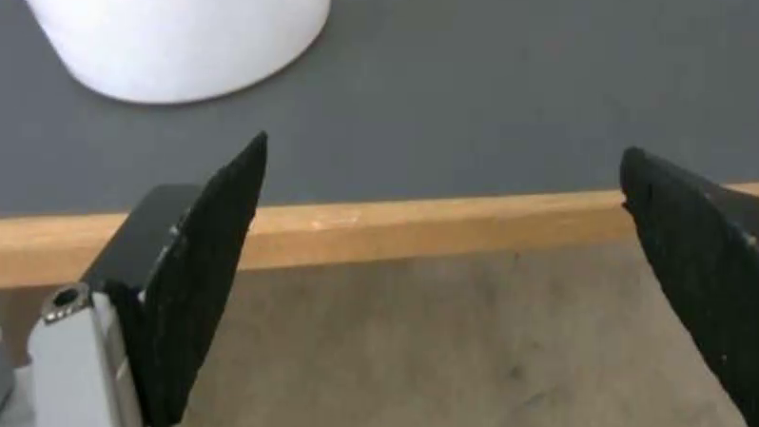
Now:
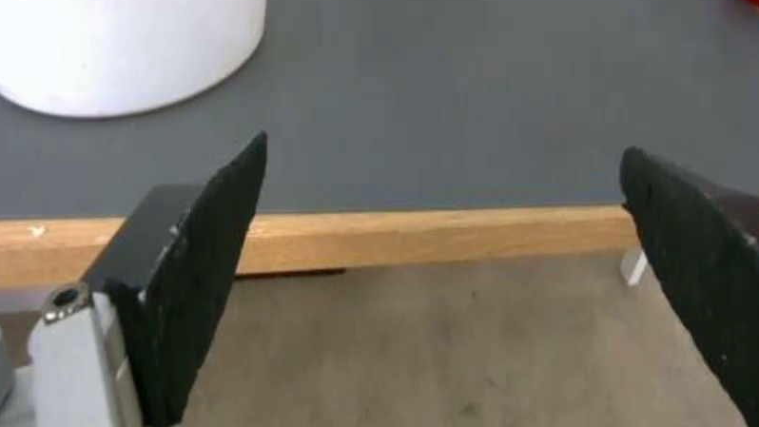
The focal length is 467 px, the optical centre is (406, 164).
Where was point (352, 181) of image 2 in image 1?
[434, 165]
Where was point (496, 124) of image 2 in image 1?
[578, 98]
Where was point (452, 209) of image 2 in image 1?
[541, 194]
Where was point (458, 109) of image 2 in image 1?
[536, 83]
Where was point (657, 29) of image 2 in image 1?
out of view
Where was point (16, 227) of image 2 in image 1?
[104, 222]
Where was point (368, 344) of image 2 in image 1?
[412, 308]
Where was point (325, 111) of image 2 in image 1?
[398, 90]
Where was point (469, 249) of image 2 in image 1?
[557, 235]
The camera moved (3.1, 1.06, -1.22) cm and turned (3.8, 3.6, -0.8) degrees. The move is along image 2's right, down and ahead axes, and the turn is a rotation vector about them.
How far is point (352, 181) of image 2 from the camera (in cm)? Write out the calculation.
Same point in image 1: (434, 165)
Lens distortion: small
With the camera's turn undone = (434, 165) rotated by (-3.8, -3.6, 0.8) degrees = (404, 196)
Shift in x = 404 - 352 = 52 px
Pixels from centre = 404 - 406 = -2 px
Depth = (focal length * move right - pixels from centre * move ahead) / shift = (467 * 3.1 - (-2) * (-1.22)) / 52 = (1447.7 - 2.44) / 52 = 1445.26 / 52 = 27.8 cm
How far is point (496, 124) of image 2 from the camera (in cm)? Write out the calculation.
Same point in image 1: (578, 98)
Lens distortion: small, but non-square pixels can throw off triangulation
Depth ~ 32.6 cm
